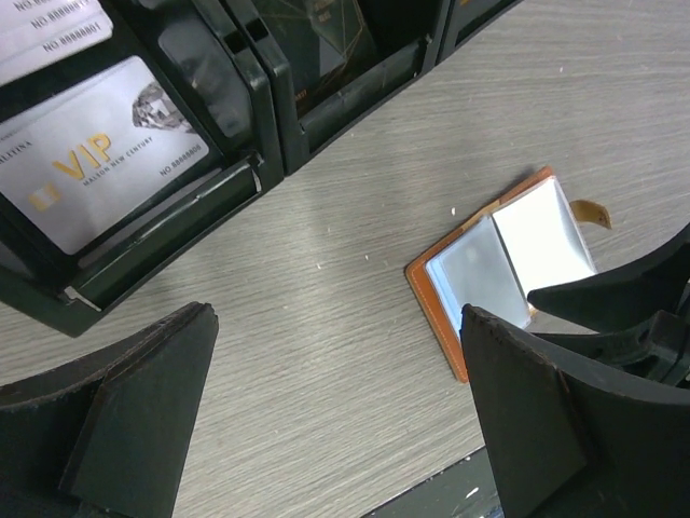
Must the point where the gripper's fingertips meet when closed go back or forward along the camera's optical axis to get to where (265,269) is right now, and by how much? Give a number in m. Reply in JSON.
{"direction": "forward", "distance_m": 0.095}

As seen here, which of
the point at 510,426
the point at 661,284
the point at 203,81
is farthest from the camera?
the point at 661,284

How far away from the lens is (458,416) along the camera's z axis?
0.32m

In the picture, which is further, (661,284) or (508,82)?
(508,82)

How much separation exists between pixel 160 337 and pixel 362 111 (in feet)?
0.55

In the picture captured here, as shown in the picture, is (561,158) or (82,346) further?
(561,158)

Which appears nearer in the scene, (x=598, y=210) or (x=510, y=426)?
(x=510, y=426)

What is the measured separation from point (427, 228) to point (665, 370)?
0.525 feet

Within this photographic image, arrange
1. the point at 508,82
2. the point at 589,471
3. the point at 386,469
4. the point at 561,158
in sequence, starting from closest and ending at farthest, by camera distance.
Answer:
the point at 589,471, the point at 386,469, the point at 508,82, the point at 561,158

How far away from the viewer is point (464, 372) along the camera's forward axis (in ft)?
1.03

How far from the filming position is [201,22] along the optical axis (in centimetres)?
15.2

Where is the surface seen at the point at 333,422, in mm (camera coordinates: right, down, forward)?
(-8, 103, 271)

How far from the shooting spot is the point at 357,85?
0.708ft

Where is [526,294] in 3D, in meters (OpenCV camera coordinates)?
(0.144, 0.026, 0.336)

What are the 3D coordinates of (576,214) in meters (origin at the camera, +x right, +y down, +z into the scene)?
(0.195, -0.040, 0.357)

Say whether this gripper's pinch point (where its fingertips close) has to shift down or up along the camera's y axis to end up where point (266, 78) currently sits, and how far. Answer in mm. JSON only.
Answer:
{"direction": "up", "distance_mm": 88}

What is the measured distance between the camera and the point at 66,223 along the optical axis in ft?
0.63

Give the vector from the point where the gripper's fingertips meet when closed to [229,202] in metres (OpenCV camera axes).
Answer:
(-0.051, -0.046, 0.047)

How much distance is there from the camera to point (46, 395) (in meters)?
0.07

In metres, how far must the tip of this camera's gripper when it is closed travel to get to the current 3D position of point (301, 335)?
0.11

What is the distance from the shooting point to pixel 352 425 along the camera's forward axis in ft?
0.91

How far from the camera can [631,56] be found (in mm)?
409

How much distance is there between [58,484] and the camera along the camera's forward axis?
0.07 m

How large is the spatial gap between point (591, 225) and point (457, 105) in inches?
7.35

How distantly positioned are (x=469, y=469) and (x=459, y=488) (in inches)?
0.62

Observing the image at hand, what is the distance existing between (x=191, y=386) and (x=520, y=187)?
0.945 feet

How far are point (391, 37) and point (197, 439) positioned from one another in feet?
0.84
